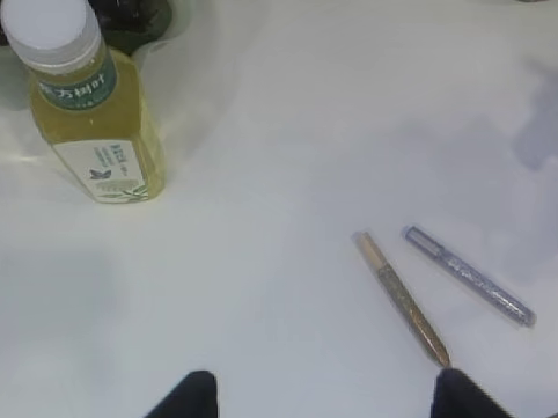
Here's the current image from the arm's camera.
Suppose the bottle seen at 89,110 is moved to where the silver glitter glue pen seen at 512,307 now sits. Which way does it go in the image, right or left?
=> Right
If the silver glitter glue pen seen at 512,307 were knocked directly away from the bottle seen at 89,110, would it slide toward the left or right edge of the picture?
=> Right
